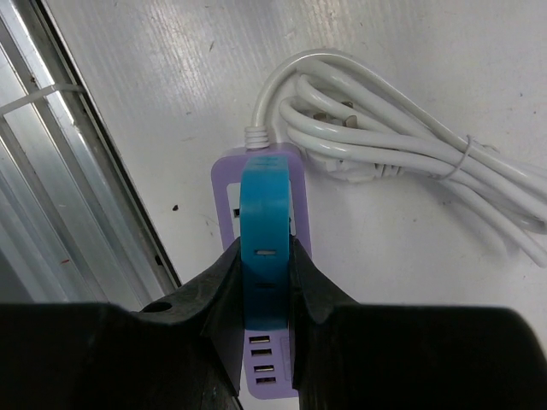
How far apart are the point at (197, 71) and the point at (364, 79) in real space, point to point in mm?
A straight line from the point at (197, 71) to the point at (364, 79) would be 93 mm long.
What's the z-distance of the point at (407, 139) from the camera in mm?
The camera depth at the point at (407, 139) is 151 mm.
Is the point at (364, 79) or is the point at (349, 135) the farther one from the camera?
From the camera's viewpoint, the farther of the point at (364, 79) and the point at (349, 135) is the point at (364, 79).
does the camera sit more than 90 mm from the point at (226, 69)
Yes
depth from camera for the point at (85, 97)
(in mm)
The estimated depth of the point at (85, 97) from the camera is 200 mm.
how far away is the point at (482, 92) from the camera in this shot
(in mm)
From the lens, the point at (482, 92) is about 187 mm away.
